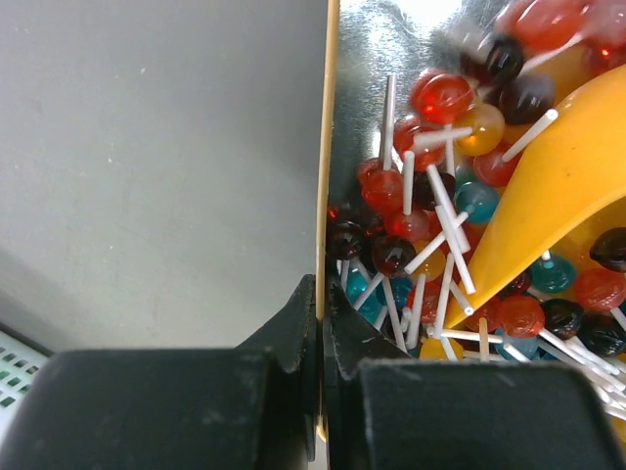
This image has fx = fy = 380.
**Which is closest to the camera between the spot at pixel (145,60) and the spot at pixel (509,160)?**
The spot at pixel (509,160) sits closer.

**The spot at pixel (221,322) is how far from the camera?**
23.2 cm from the camera.

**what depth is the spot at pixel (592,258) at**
It's about 13.5 cm away.

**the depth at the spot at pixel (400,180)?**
Estimated at 13.5 cm.

